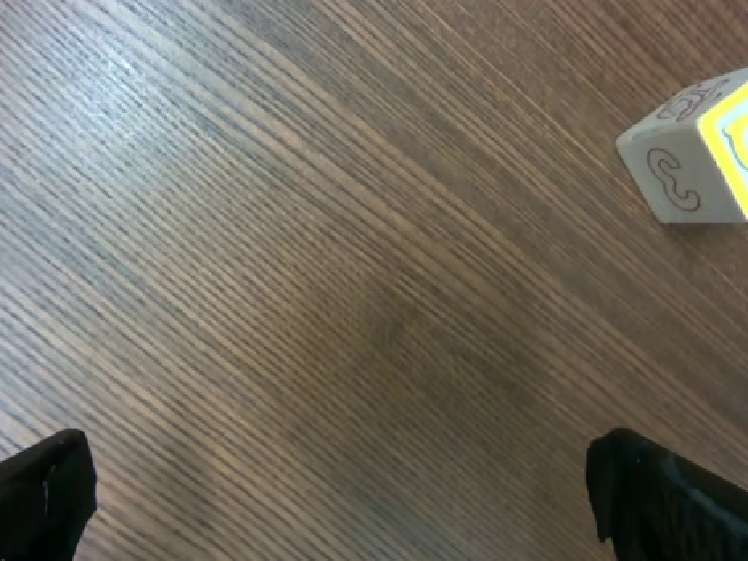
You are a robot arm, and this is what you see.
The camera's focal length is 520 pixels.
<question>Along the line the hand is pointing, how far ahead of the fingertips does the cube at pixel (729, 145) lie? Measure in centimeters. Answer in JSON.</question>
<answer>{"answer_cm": 5.5}</answer>
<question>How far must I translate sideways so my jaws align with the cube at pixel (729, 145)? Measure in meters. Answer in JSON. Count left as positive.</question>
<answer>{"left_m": -0.092}</answer>
